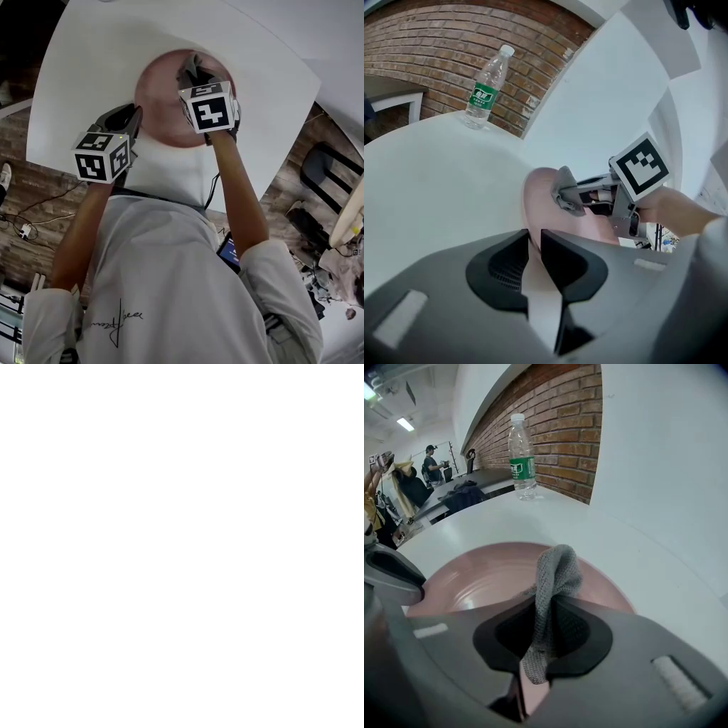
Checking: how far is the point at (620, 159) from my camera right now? 0.126 m
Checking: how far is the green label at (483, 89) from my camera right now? 0.174 m
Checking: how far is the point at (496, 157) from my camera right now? 0.211 m
